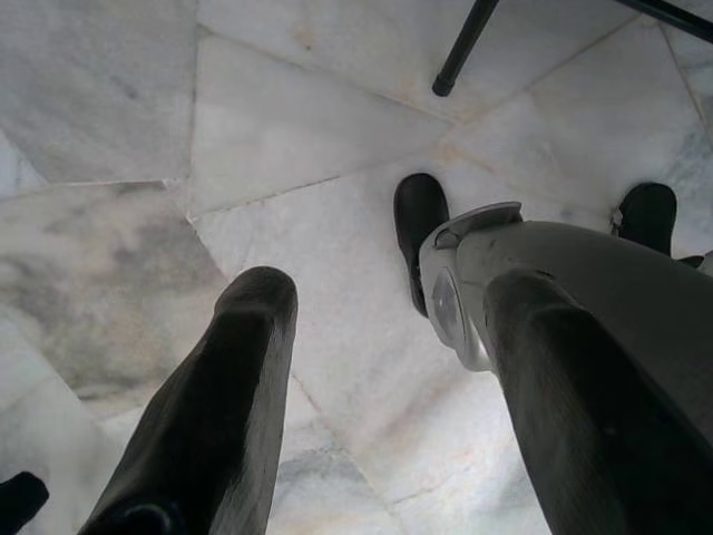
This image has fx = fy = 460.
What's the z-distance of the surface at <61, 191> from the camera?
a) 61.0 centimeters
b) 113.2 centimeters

a

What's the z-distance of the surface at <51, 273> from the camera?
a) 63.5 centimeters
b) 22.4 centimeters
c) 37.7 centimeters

a

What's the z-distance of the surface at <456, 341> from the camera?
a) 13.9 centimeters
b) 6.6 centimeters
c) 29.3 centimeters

c

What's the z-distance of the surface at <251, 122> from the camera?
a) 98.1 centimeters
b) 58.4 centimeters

b

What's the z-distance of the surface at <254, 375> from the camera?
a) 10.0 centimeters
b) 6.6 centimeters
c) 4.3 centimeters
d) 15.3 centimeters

b

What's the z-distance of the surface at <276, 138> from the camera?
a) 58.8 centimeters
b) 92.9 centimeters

a

